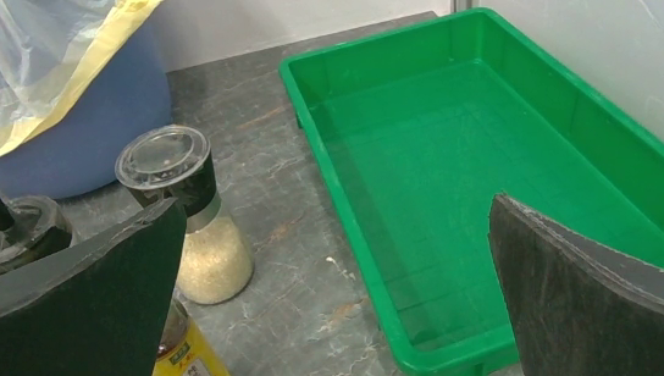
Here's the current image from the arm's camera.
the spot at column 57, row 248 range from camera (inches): 13.9
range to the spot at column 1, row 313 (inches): 2.9
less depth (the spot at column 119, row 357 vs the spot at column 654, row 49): spot at column 119, row 357
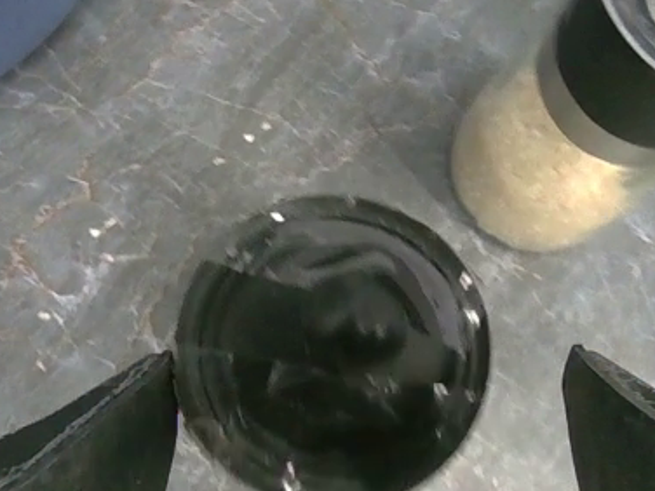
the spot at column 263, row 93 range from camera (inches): 10.7
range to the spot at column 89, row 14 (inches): 10.8
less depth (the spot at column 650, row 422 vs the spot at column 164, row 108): spot at column 650, row 422
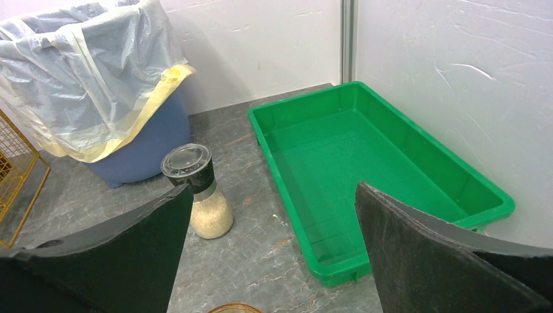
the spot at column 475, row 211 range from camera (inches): 14.3
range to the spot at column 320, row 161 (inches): 19.8
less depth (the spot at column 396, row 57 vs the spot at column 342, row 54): spot at column 396, row 57
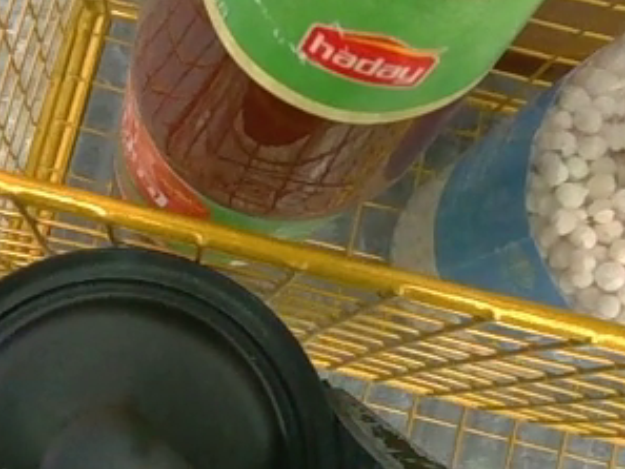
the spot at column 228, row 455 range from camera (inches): 4.6
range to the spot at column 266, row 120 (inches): 4.8
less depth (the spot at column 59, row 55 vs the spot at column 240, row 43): spot at column 240, row 43
